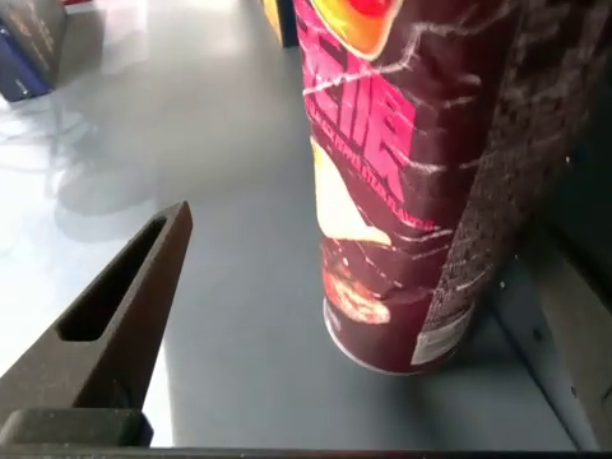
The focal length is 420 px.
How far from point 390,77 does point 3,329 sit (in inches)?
9.74

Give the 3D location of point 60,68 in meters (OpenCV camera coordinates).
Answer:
(-0.241, -0.159, 0.419)

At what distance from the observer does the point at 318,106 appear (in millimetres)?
102

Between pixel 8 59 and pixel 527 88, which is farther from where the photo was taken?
pixel 8 59

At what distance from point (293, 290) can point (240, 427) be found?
7.3cm

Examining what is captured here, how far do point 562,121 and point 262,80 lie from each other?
32.8 centimetres

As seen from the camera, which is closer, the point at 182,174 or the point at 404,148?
the point at 404,148

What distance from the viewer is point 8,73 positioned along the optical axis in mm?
335

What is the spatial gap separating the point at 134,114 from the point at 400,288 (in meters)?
0.32

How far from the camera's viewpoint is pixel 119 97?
37.8 cm

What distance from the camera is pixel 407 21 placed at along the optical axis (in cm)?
6.8

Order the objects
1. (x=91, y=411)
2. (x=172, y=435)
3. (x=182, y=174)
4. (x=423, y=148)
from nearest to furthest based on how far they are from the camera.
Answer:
(x=91, y=411)
(x=423, y=148)
(x=172, y=435)
(x=182, y=174)

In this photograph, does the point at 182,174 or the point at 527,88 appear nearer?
the point at 527,88

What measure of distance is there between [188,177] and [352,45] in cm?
23.7

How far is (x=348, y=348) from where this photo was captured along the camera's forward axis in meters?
0.18

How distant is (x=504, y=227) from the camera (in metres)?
0.10

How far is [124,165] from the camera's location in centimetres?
31.5

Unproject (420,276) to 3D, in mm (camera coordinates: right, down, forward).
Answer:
(32, 13, 116)

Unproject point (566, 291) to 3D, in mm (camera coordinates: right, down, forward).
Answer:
(60, 14, 93)

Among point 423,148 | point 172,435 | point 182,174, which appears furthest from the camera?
point 182,174

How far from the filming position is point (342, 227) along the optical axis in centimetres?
12.1

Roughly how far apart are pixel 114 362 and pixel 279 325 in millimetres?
141

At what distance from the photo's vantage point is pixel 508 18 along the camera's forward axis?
0.208ft
